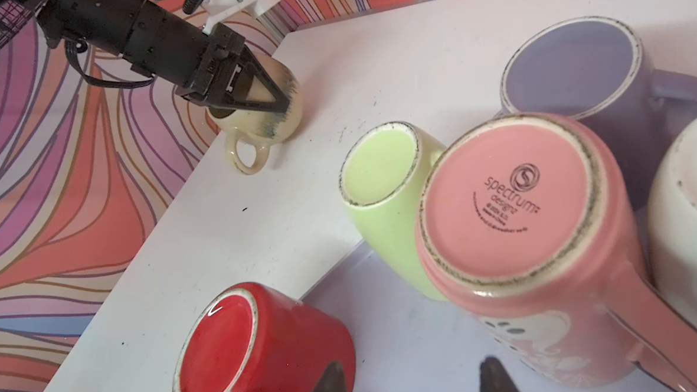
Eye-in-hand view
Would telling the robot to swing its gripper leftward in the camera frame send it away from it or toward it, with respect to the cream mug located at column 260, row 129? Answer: toward it
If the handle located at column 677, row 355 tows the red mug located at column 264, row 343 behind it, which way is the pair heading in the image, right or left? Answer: right
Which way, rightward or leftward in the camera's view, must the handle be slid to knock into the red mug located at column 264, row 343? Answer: leftward
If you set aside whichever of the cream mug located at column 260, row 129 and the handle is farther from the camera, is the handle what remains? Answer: yes
